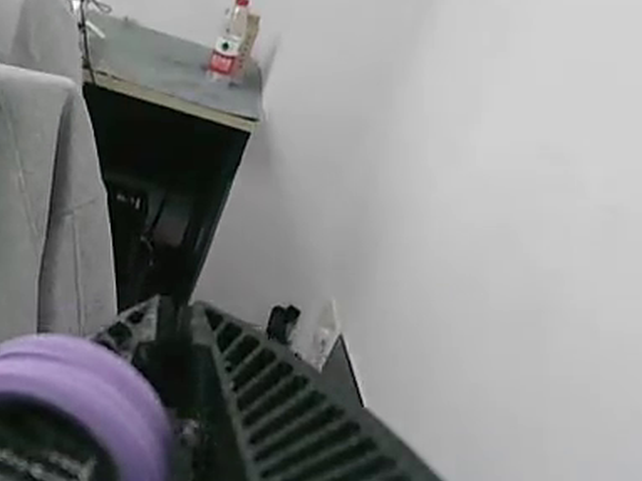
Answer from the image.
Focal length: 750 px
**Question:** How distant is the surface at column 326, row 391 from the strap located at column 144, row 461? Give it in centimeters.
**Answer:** 2.6 cm

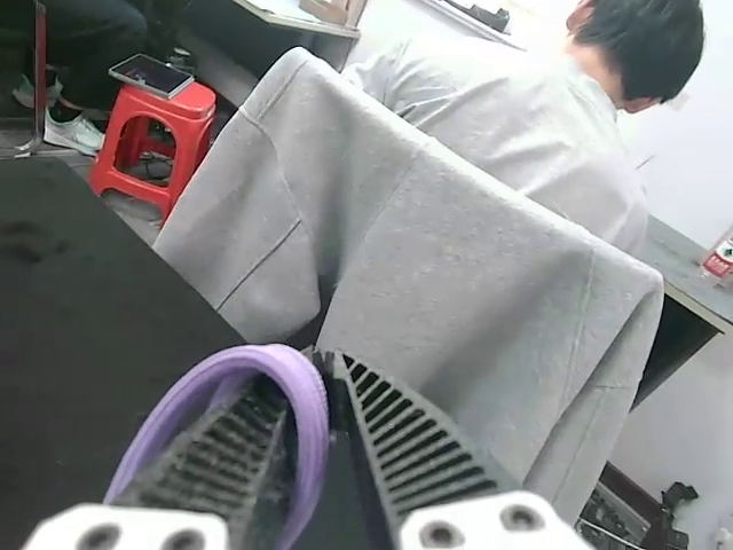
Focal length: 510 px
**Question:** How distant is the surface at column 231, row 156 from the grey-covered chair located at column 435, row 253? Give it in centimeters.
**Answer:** 24.9 cm

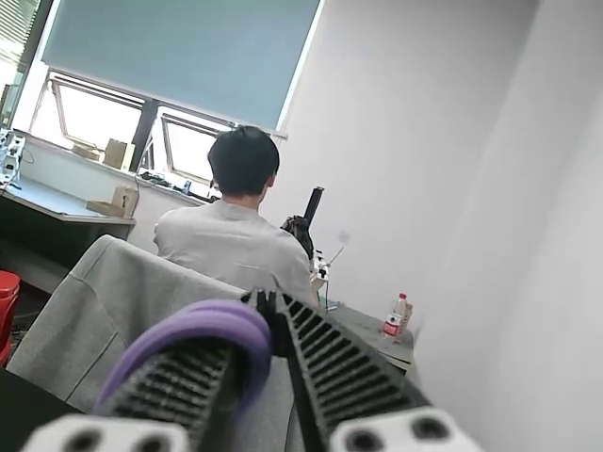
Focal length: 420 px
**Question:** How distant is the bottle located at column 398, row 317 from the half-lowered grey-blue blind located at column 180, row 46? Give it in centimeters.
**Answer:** 213.6 cm

